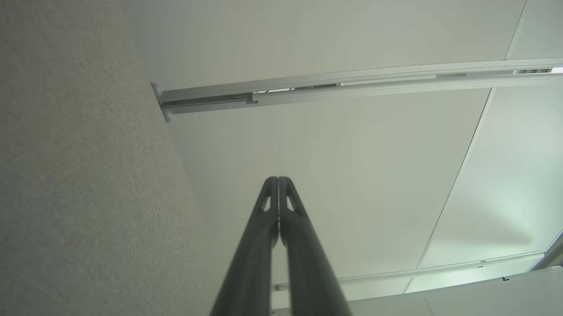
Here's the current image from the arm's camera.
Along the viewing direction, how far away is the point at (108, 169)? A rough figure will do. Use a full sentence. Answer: Along the camera's viewing axis, the point at (108, 169) is 8 in out.
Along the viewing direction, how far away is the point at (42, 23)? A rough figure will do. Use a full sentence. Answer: Along the camera's viewing axis, the point at (42, 23) is 6 in out.
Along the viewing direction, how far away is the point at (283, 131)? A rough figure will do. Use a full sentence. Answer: Along the camera's viewing axis, the point at (283, 131) is 26 in out.
